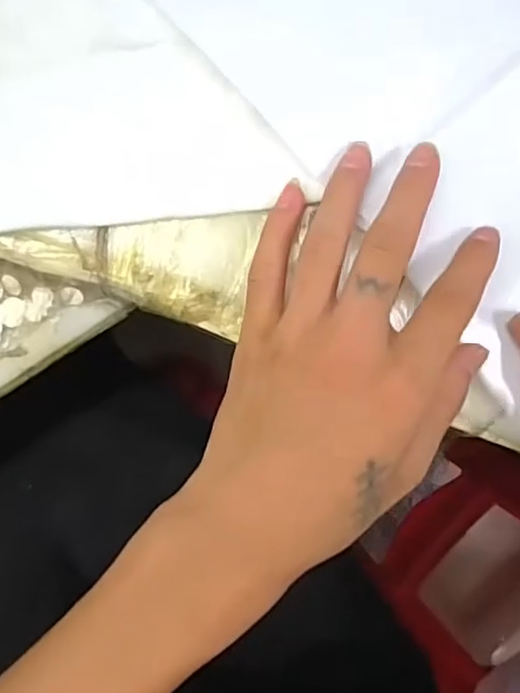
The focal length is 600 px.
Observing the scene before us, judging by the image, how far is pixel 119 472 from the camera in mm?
407

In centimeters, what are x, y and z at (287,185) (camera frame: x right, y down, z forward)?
(1.2, -6.8, 25.0)

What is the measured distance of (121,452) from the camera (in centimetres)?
40.7

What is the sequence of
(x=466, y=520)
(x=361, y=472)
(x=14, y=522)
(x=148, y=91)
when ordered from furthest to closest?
(x=466, y=520), (x=14, y=522), (x=148, y=91), (x=361, y=472)

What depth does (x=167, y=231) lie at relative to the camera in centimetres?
25.2

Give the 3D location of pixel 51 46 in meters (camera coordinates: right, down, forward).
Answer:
(-0.082, -0.119, 0.236)

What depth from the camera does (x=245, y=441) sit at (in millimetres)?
228

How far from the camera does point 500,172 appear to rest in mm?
274

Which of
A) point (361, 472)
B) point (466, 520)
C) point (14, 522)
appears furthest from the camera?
point (466, 520)

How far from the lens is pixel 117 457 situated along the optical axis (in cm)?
40.6

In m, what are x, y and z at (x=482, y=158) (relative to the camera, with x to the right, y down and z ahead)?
(0.104, -0.088, 0.274)

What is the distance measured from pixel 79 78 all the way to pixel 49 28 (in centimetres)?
2.1

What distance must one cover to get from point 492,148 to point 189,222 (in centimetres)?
14.4

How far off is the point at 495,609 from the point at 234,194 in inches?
42.11

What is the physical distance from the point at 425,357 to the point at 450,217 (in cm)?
9.4

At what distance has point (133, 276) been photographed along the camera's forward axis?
10.08 inches

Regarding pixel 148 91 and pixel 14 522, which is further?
pixel 14 522

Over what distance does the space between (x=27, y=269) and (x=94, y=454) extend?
17.4cm

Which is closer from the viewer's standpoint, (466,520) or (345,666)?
(345,666)

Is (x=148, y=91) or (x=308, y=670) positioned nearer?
(x=148, y=91)

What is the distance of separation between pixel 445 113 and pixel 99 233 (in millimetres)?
164

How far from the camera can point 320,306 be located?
22.9 cm

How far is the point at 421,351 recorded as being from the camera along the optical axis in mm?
221
